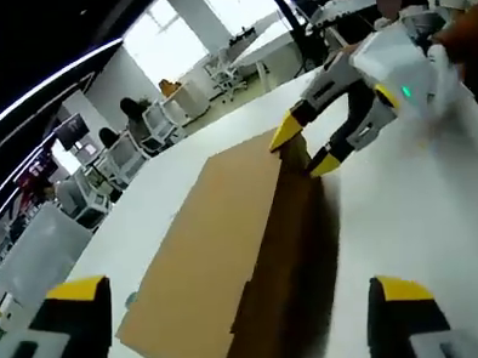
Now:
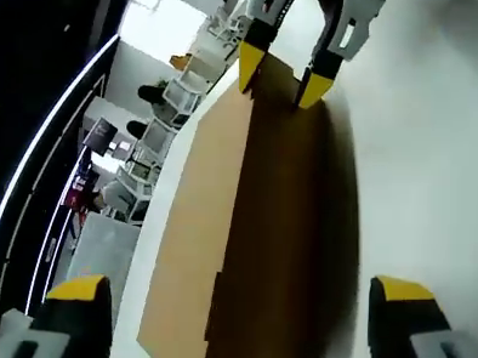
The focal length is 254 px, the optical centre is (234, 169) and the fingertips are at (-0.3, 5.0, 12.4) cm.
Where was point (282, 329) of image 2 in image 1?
[275, 340]
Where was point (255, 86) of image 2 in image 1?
[284, 150]
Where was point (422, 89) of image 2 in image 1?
[401, 180]
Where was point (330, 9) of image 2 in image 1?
[355, 109]
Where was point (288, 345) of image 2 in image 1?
[275, 354]
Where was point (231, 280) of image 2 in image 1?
[251, 297]
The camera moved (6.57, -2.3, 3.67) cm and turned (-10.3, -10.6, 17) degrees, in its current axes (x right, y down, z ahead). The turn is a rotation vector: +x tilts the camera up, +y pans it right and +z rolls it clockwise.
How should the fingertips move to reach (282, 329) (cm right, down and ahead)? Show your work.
Same point in image 1: (275, 340)
Lens distortion: too large to triangulate
Depth by eye ≈ 14.5 cm
Right of the camera ≈ 3.2 cm
Down from the camera ≈ 10.8 cm
Offset = (right, down, depth) − fingertips = (3.2, 10.8, 14.5) − (-0.3, 5.0, 12.4) = (3.5, 5.8, 2.1) cm
Is that point where the fingertips would close? no
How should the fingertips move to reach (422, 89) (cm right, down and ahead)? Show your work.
Same point in image 1: (401, 180)
Lens distortion: too large to triangulate
Depth by eye ≈ 16.3 cm
Right of the camera ≈ 15.9 cm
Down from the camera ≈ -6.8 cm
Offset = (right, down, depth) − fingertips = (15.9, -6.8, 16.3) − (-0.3, 5.0, 12.4) = (16.2, -11.8, 3.9) cm
Is that point where the fingertips would close? no
